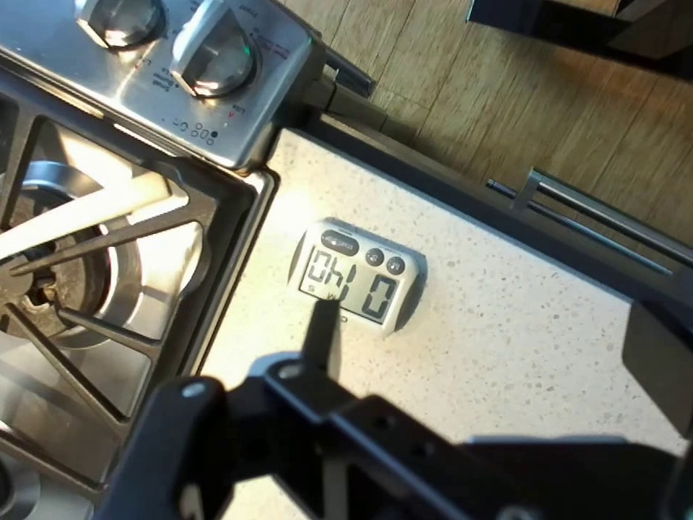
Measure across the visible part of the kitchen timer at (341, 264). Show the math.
Actual size ≈ 8.1 cm
Endpoints: (298, 244), (409, 297)
Size in pixels = √((409 − 298)² + (297 − 244)²) = 123 px
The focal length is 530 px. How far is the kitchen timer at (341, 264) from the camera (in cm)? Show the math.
Depth = focal length × actual size / size in pixels = 530 × 8.1 / 123 = 34.9 cm
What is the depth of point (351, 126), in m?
0.403
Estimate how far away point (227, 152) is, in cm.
33.4
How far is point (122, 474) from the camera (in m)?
0.086
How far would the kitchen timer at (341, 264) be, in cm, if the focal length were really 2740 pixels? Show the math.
Depth = focal length × actual size / size in pixels = 2740 × 8.1 / 123 = 180.4 cm
